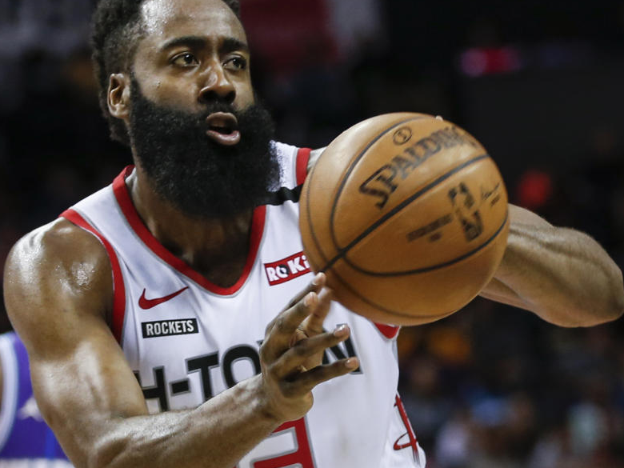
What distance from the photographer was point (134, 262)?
19.9 ft

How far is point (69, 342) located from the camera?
542cm

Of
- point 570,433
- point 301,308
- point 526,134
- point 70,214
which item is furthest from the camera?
point 526,134

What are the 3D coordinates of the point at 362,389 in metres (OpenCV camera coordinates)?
(0.15, 0.45, 6.07)

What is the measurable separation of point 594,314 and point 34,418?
3.86 metres

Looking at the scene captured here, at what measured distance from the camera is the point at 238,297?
19.9 ft

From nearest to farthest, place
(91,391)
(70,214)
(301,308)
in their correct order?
(301,308) → (91,391) → (70,214)

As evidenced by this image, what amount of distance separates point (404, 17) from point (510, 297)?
21.9 metres

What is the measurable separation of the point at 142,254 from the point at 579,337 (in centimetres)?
1363

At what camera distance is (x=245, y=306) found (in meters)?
6.02

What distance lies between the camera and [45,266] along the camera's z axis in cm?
579

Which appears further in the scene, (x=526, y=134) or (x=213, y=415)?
(x=526, y=134)

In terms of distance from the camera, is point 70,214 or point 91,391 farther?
point 70,214

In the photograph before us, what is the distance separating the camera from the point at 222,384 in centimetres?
584

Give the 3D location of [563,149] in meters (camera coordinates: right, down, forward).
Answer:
(2.96, -1.00, 24.48)

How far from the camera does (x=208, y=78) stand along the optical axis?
6.03 metres

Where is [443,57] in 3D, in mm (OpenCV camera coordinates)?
(1762, -2368, 27846)

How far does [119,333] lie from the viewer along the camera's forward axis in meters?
5.85

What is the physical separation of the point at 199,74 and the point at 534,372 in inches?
515

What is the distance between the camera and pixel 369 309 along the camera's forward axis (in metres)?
4.87

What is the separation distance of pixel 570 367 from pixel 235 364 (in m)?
13.1

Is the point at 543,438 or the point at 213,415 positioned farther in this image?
the point at 543,438

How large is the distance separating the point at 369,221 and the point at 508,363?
14036mm
